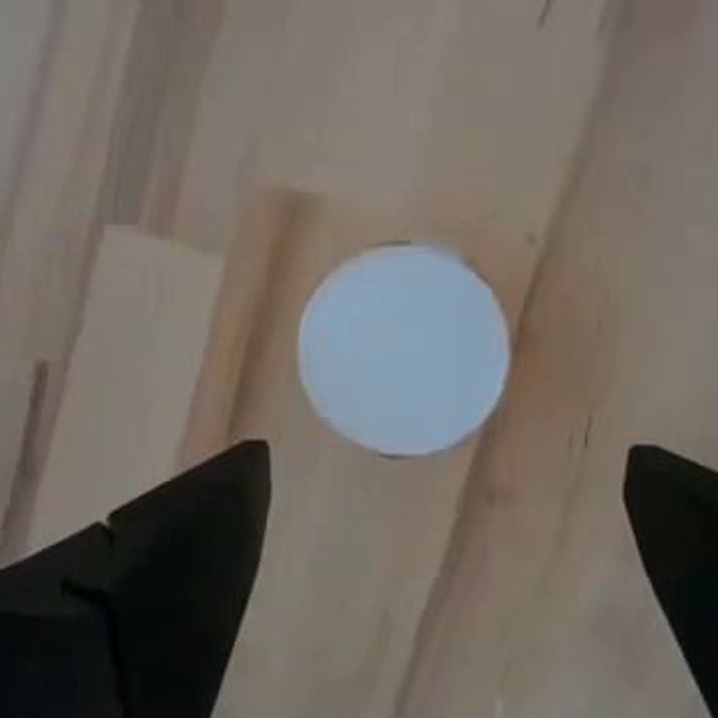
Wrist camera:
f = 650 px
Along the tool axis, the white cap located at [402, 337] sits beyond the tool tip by 3.5cm.
